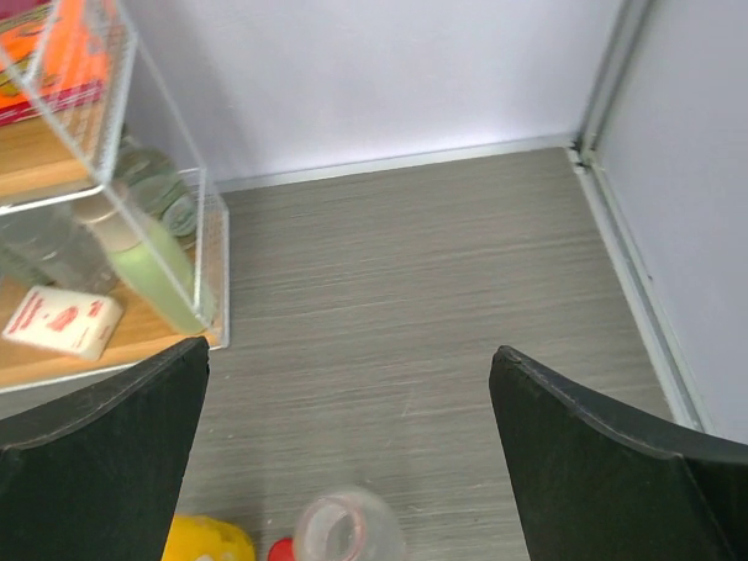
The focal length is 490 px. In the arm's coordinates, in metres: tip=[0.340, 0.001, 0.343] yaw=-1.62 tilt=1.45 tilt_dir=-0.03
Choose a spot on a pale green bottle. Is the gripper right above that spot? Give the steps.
Pale green bottle: pixel (135, 258)
Where the gripper would land: (404, 516)
Gap right in the picture ≈ -0.218 m
Gap up in the picture ≈ 0.191 m
Picture right, in the arm's axes = (cos(yaw), sin(yaw)) = (cos(-1.62), sin(-1.62)) = (-0.049, -0.999)
Picture up, in the arm's axes = (-sin(yaw), cos(yaw)) = (0.999, -0.049)
Move = gap right × picture right + gap up × picture up = -0.218 × (-0.049, -0.999) + 0.191 × (0.999, -0.049) = (0.201, 0.208) m
New position = tip + move = (0.340, 0.001) + (0.201, 0.208) = (0.541, 0.209) m
Length of the move = √(0.201² + 0.208²) = 0.289 m
Lined up (within 0.02 m)? 0.289 ≥ 0.02, so no
